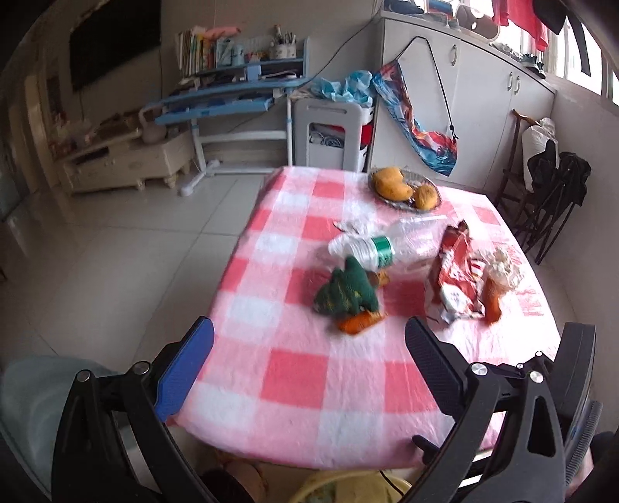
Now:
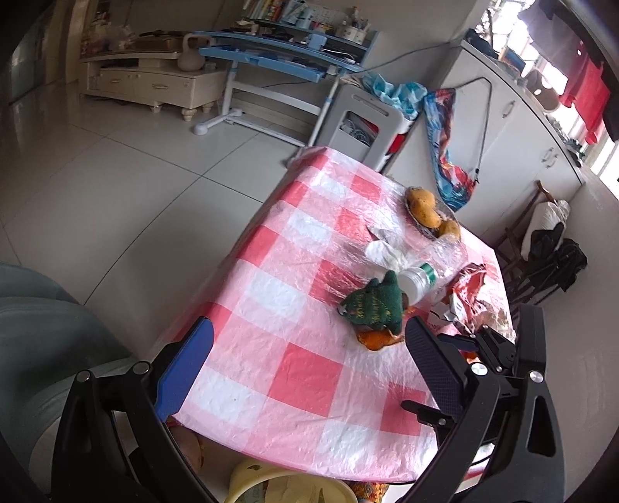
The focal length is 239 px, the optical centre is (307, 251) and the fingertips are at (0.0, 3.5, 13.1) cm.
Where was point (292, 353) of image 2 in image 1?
[276, 356]
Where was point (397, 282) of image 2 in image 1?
[359, 263]
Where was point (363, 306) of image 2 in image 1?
[332, 296]
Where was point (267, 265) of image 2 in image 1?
[243, 287]
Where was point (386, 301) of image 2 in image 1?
[351, 284]
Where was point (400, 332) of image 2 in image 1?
[377, 309]
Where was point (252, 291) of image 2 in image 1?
[232, 312]
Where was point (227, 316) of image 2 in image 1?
[215, 338]
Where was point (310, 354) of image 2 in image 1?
[293, 354]
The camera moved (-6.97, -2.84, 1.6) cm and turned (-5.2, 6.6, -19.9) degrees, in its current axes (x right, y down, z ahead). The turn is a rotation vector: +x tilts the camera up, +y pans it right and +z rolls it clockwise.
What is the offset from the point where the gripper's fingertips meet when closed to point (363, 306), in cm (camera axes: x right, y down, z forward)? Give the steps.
Same point in image 1: (332, 296)
Lens distortion: small
Without the rotation = (332, 296) rotated by (5.2, -6.6, 19.9) degrees = (292, 275)
Shift in x = 292 - 363 = -71 px
Pixels from centre = 292 - 307 = -15 px
Depth = (focal length * move right - pixels from centre * move ahead) / shift = (239 * (-6.97) - (-15) * 1.6) / (-71) = (-1665.83 - (-24)) / (-71) = -1641.83 / (-71) = 23.1 cm
Right of the camera ≈ 5.6 cm
Down from the camera ≈ 5.5 cm
From the fingertips = (right, down, depth) - fingertips = (5.6, 5.5, 23.1) - (0.0, 3.5, 13.1) = (5.6, 2.0, 10.0) cm
Between the fingers? no
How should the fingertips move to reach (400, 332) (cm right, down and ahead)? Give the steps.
Same point in image 1: (377, 309)
Lens distortion: too large to triangulate
Estimated depth ≈ 21.7 cm
Right of the camera ≈ 9.3 cm
Down from the camera ≈ 8.2 cm
From the fingertips = (right, down, depth) - fingertips = (9.3, 8.2, 21.7) - (0.0, 3.5, 13.1) = (9.3, 4.7, 8.6) cm
Between the fingers? no
